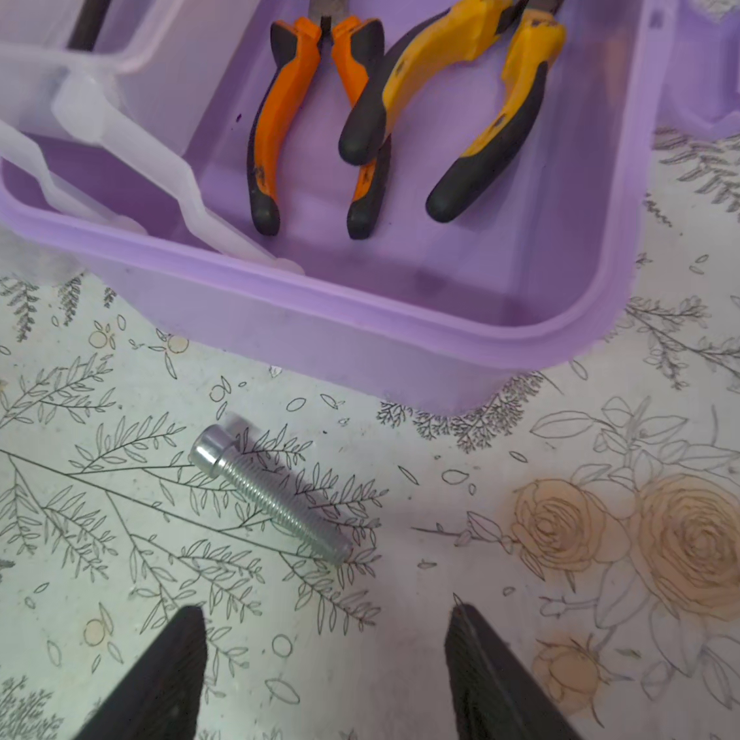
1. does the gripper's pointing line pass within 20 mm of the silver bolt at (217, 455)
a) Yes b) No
b) No
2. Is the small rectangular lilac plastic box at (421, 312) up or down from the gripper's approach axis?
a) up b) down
a) up
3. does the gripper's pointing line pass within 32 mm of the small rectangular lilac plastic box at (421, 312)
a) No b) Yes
a) No
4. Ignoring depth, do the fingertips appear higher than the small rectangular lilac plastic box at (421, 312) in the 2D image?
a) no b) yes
a) no
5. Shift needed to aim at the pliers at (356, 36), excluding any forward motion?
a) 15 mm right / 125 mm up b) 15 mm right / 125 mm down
a) 15 mm right / 125 mm up
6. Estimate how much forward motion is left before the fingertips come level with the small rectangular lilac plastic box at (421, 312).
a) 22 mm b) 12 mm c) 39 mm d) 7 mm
a) 22 mm
